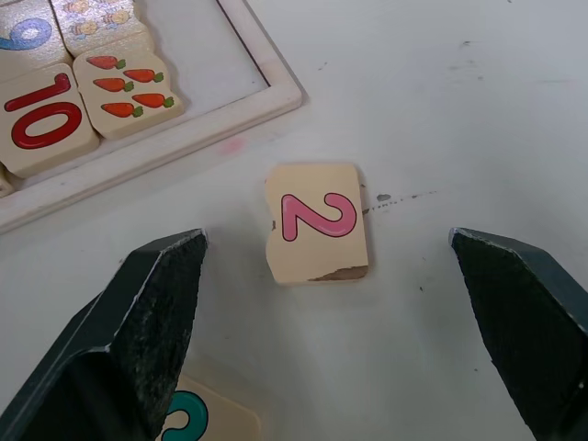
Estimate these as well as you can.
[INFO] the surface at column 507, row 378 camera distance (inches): 3.0
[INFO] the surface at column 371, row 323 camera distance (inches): 3.7
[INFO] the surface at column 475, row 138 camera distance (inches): 4.5
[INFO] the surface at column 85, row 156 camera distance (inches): 4.4
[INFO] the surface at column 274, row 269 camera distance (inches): 3.9
